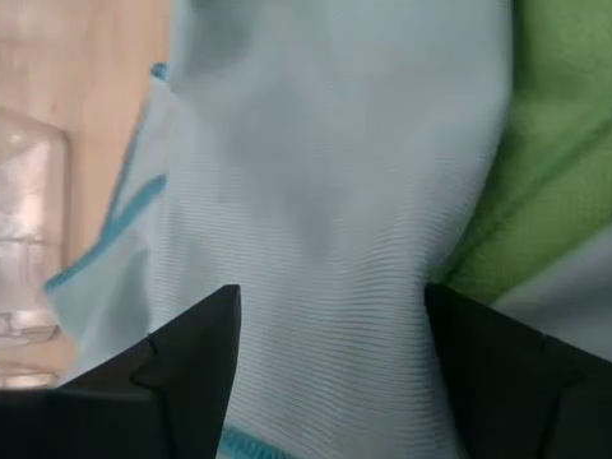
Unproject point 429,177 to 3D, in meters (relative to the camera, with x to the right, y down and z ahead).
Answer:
(0.031, -0.013, 0.104)

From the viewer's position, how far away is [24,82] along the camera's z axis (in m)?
0.340

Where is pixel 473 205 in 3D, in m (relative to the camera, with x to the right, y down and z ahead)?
(0.041, -0.006, 0.103)

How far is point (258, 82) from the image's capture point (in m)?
0.148

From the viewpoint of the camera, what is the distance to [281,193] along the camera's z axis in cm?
13.3

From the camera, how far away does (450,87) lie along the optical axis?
4.21 inches

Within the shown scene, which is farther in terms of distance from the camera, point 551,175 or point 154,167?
point 154,167

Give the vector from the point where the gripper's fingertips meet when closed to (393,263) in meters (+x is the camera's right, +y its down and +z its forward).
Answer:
(0.015, -0.012, -0.004)

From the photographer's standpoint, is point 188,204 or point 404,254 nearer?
point 404,254

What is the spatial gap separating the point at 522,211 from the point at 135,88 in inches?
8.45

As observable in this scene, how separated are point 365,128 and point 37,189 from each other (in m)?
0.282

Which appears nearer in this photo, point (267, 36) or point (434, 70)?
point (434, 70)

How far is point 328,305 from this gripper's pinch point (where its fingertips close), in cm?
0.4

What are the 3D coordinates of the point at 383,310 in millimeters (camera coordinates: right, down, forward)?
(19, 20, 104)

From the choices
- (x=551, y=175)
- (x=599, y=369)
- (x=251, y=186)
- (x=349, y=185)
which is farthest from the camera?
(x=251, y=186)

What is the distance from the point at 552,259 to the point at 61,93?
0.323m

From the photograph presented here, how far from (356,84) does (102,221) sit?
181 mm

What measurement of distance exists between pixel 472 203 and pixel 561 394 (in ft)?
0.173

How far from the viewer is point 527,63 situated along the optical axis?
100mm

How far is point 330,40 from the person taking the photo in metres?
0.131

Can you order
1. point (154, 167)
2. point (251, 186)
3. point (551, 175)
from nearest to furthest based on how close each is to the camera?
1. point (551, 175)
2. point (251, 186)
3. point (154, 167)

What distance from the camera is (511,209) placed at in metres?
0.100

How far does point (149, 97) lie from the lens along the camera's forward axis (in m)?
0.218

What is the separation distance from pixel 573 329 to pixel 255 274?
8.6cm

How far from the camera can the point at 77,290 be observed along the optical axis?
0.697ft

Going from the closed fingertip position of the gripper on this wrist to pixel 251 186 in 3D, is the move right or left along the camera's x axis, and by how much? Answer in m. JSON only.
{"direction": "left", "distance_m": 0.026}

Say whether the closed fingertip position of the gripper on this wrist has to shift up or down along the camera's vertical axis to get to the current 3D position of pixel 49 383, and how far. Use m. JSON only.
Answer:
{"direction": "down", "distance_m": 0.079}
